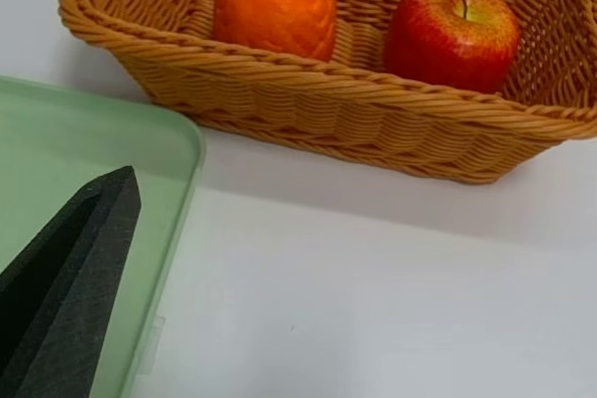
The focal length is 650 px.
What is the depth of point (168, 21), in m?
0.42
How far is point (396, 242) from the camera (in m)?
0.37
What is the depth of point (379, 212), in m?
0.38
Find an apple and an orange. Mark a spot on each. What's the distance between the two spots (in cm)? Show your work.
Apple: pixel (455, 26), depth ≈ 36.5 cm
Orange: pixel (276, 1), depth ≈ 35.8 cm
Difference in the image plane ≈ 10.0 cm
Depth difference = 36.5 - 35.8 = 0.7 cm
Distance = √(difference in the image plane² + depth difference²) = √(10.0² + 0.7²) = 10.0 cm
